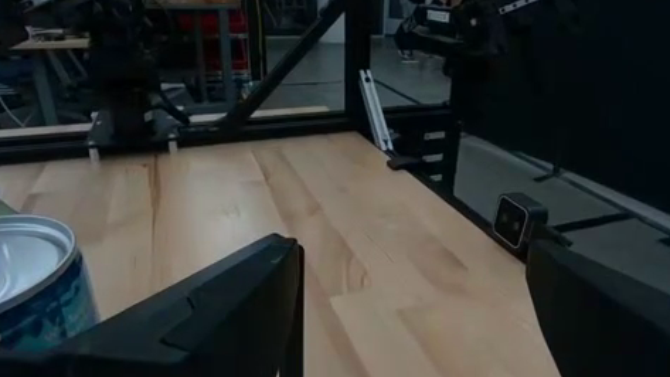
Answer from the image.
Identify whichever of the point at x=493, y=149 and the point at x=189, y=192 lies farther from the camera. Use a full sentence.
Answer: Between the point at x=493, y=149 and the point at x=189, y=192, the object deeper in the scene is the point at x=493, y=149.
Identify whichever of the point at x=173, y=200 and the point at x=640, y=64 lies farther from the camera. Use a full sentence.
Answer: Between the point at x=173, y=200 and the point at x=640, y=64, the object deeper in the scene is the point at x=640, y=64.
Identify whichever of the point at x=526, y=155 and the point at x=521, y=257 lies farther from the camera. Use a full sentence.
Answer: Between the point at x=526, y=155 and the point at x=521, y=257, the object deeper in the scene is the point at x=526, y=155.
